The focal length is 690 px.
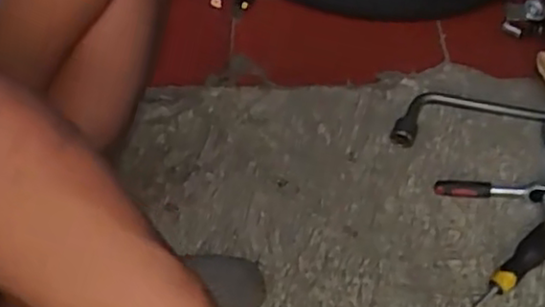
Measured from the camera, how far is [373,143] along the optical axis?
886 mm

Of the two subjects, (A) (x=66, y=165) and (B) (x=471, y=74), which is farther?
(B) (x=471, y=74)

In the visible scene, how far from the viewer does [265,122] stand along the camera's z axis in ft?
2.990

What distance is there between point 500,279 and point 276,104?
361mm

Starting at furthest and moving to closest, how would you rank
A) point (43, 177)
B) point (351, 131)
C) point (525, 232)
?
1. point (351, 131)
2. point (525, 232)
3. point (43, 177)

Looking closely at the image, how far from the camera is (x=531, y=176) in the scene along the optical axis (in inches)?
32.75

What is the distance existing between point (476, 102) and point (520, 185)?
0.140 metres

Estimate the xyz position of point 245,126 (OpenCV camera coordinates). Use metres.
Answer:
(-0.033, -0.037, 0.912)

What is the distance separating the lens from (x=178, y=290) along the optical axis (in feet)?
1.322

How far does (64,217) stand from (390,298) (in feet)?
1.546

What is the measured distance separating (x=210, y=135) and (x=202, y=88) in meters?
0.078

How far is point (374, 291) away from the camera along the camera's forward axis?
777 millimetres

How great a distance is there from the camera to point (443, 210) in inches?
32.39

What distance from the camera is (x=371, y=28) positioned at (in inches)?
40.22

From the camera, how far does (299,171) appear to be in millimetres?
862

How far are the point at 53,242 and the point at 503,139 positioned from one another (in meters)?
0.638

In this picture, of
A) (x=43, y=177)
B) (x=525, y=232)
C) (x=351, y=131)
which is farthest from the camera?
(x=351, y=131)

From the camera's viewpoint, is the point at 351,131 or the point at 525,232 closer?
the point at 525,232

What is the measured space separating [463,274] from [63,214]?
52.4 centimetres

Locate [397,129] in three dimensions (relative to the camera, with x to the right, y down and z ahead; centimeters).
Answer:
(16.2, -3.2, 87.7)

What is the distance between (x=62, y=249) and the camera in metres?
0.387

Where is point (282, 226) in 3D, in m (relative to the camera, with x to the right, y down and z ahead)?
(0.014, 0.083, 0.818)

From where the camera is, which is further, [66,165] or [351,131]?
[351,131]
